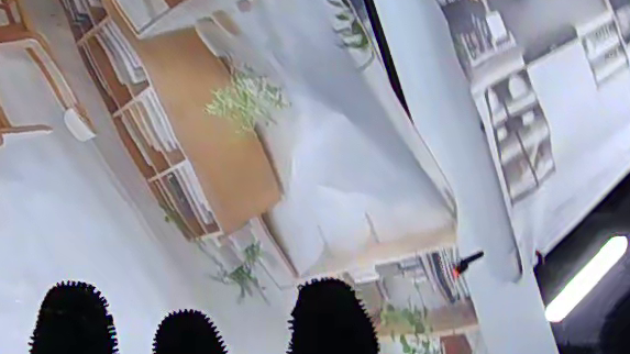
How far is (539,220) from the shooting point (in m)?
2.530

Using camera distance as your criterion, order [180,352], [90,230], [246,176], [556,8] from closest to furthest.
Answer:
[180,352] < [90,230] < [246,176] < [556,8]

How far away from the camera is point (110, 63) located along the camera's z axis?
0.931 metres

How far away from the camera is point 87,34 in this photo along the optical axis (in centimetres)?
91.6

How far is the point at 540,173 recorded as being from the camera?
263.8cm

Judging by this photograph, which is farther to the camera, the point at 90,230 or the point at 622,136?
the point at 622,136

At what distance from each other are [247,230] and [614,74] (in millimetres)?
2907

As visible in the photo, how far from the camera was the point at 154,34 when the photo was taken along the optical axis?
1.014m

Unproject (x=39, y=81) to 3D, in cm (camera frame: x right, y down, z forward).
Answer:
(-37.3, -13.0, 78.9)

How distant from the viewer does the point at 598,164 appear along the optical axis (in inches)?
118.67

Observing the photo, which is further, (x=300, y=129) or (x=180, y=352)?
(x=300, y=129)

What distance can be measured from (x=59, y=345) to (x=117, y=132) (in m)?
0.835

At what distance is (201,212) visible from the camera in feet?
3.151

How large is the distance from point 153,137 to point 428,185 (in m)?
0.623

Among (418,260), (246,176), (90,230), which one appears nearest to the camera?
(90,230)

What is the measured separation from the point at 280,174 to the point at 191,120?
207 mm

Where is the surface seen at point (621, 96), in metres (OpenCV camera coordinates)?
(1.509, -0.380, 3.394)

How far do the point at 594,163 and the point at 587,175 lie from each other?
9.2cm

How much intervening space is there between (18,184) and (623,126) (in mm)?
3237

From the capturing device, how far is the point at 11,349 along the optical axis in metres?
0.574

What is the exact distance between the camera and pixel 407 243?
4.123 ft

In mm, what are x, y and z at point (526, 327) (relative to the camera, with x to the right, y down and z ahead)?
(690, 507, 2087)

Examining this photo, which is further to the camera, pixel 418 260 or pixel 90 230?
pixel 418 260
